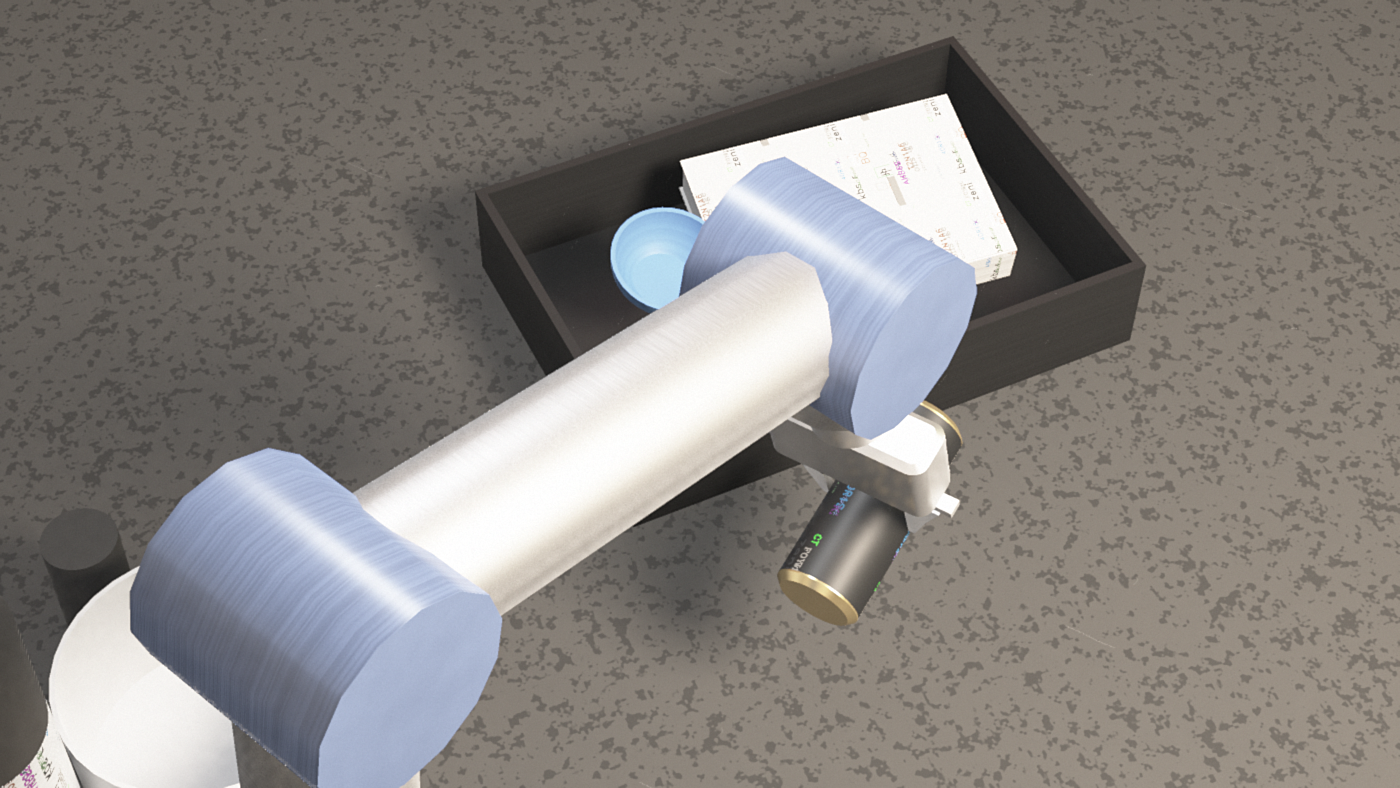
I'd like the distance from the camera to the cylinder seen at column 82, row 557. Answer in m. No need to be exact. 1.4 m
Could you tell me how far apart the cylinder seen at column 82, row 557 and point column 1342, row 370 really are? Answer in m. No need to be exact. 0.8 m
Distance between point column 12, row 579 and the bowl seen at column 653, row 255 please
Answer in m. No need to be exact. 0.5 m
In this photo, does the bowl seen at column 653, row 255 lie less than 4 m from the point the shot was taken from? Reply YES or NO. YES
